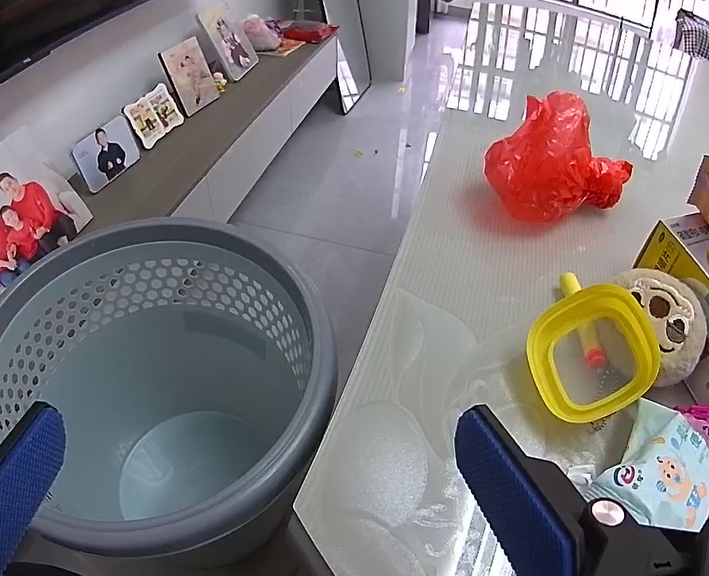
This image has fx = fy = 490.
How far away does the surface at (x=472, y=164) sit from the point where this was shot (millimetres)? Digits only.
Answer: 418
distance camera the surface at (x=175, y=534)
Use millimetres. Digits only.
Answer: 211
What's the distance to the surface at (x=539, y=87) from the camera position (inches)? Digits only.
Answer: 22.4
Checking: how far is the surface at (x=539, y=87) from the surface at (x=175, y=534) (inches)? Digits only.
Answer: 24.5
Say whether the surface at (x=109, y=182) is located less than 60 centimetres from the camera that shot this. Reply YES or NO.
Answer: NO
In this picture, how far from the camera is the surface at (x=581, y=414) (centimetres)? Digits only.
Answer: 23.7
